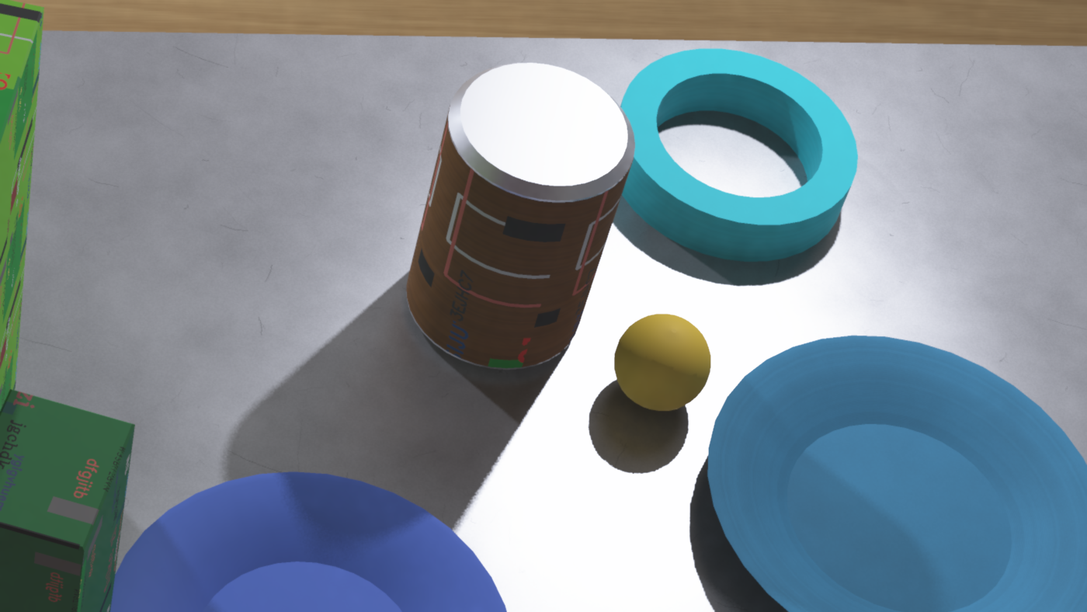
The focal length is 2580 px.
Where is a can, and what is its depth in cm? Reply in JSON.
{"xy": [518, 214], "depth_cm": 98.3}
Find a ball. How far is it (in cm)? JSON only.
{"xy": [662, 362], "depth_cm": 103.0}
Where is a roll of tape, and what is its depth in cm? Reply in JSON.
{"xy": [759, 102], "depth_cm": 117.6}
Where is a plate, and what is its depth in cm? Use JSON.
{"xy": [897, 484], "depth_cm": 105.4}
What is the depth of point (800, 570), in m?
1.008
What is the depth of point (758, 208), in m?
1.113
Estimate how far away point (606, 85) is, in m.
1.180
